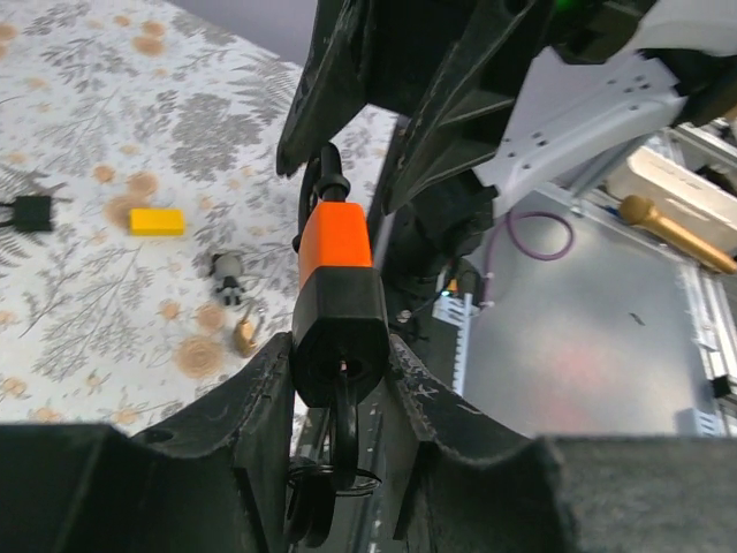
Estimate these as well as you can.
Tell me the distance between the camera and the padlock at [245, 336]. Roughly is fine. It's 0.44 meters away.
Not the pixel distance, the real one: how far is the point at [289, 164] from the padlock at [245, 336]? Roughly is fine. About 0.29 meters, straight-line.
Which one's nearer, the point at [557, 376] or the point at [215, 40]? The point at [557, 376] is nearer.
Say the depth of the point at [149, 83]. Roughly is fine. 0.60 meters from the camera.
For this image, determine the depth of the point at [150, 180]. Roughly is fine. Looks like 0.52 meters.
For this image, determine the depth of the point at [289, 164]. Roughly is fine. Close to 0.18 meters.
